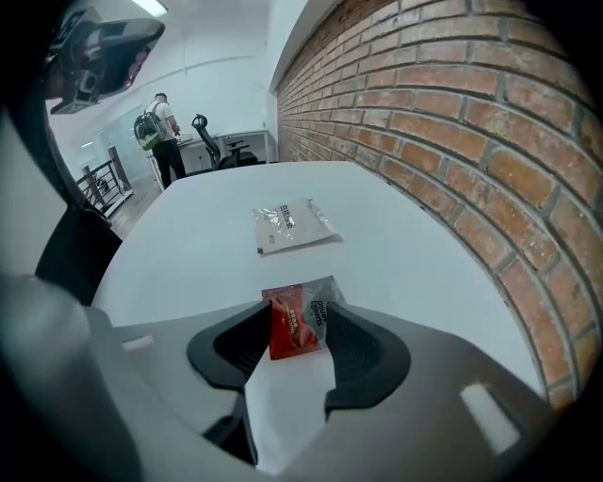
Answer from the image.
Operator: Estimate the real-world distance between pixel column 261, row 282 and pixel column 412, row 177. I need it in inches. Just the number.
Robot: 14.1
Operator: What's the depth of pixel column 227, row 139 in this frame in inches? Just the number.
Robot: 70.6
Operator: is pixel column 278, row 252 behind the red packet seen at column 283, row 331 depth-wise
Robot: Yep
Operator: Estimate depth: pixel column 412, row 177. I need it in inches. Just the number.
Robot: 10.0
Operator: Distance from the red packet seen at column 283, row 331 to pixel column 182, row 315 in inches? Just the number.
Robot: 3.9
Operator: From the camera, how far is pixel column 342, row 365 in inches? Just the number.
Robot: 2.7
